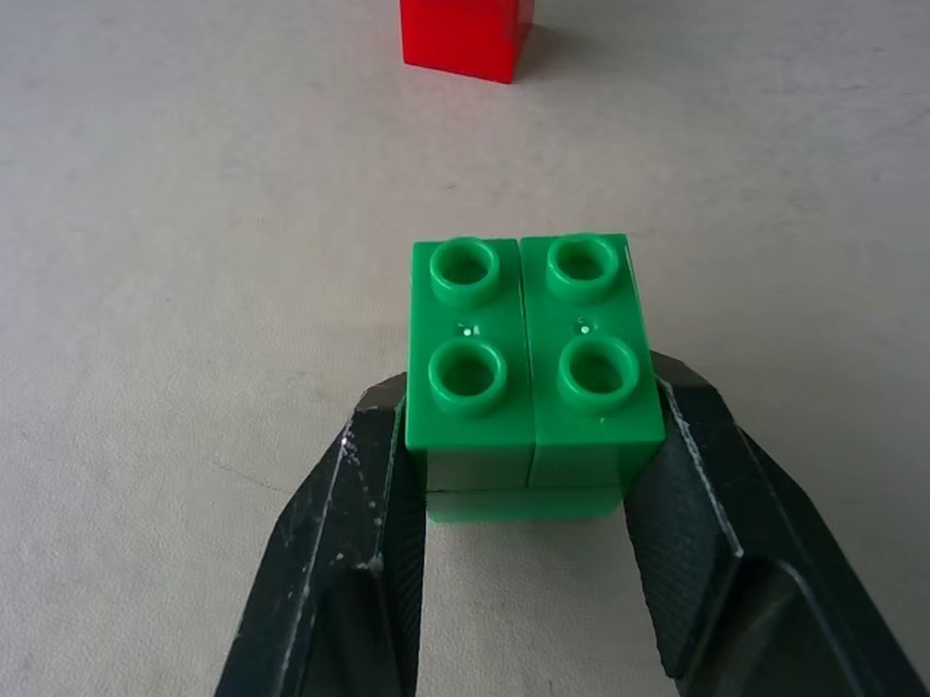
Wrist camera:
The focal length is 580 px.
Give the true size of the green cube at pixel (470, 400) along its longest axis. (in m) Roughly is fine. 0.04 m
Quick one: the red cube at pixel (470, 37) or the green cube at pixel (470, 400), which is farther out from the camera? The red cube
